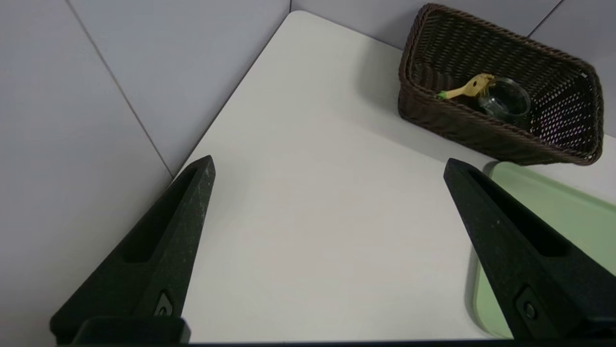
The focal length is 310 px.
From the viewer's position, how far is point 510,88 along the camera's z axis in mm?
507

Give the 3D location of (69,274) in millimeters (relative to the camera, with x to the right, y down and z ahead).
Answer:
(-247, 103, 318)

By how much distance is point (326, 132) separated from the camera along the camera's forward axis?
0.490 metres

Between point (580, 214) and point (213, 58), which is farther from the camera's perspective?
point (580, 214)

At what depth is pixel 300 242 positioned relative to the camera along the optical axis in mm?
409

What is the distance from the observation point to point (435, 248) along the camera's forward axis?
0.428 metres

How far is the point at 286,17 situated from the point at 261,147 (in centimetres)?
30.6

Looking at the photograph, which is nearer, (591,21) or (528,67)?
(591,21)

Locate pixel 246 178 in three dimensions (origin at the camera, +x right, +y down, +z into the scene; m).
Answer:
(-0.086, 0.004, 0.438)

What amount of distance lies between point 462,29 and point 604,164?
351 mm

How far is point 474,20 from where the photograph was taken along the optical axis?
1.608 feet

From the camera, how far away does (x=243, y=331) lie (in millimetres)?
355

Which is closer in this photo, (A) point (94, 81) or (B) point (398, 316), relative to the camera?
(A) point (94, 81)

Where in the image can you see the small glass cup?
[505,98]

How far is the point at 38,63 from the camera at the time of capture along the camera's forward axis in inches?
7.88

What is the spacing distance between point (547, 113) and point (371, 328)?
0.465 metres

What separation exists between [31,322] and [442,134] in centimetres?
57.3

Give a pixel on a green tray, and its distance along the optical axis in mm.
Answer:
[553,212], 478 mm

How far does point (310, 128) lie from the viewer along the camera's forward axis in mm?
488
